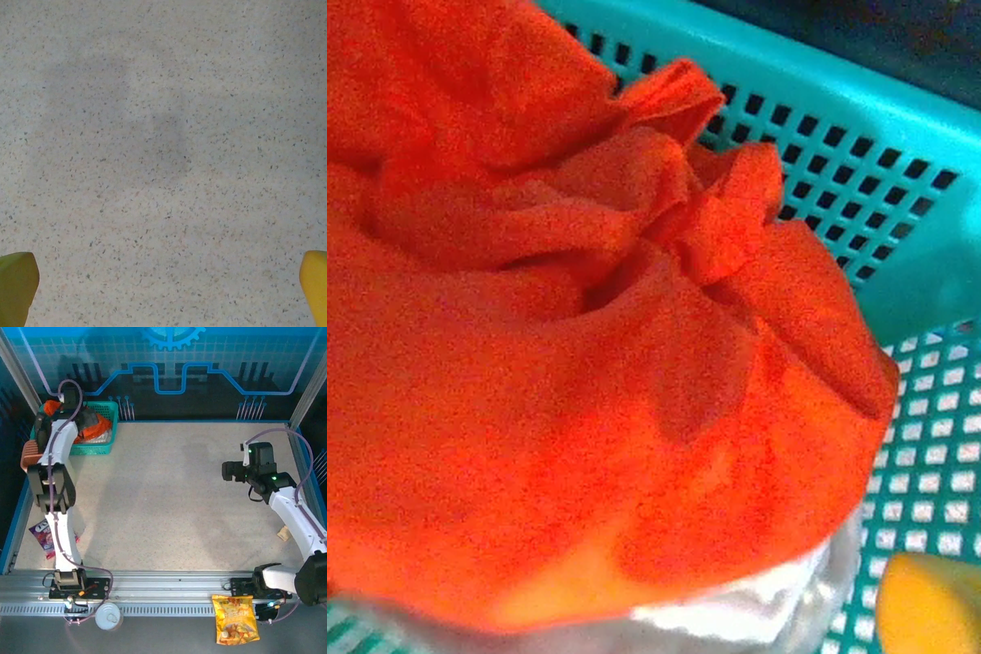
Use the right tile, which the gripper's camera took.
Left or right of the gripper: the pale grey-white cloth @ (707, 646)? Right
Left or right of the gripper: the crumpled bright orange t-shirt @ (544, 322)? Left
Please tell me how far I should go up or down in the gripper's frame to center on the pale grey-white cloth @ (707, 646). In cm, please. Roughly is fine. 11 cm down
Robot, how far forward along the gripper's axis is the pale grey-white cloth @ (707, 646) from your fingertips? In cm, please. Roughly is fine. 8 cm
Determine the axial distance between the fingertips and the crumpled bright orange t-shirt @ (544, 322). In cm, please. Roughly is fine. 8 cm
